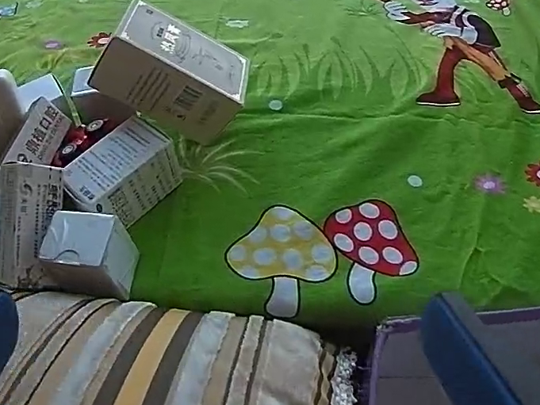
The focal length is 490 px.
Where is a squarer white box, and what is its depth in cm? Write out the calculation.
Location: (127, 172)
Edges: (80, 209), (170, 140)
Apparent size = √((170 − 80)² + (209 − 140)²) = 113 px
Actual size ≈ 6.9 cm
Distance = focal length × actual size / apparent size = 490 × 6.9 / 113 = 29.9 cm
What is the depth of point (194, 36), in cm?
33.0
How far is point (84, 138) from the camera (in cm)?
31.9
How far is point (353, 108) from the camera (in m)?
0.366
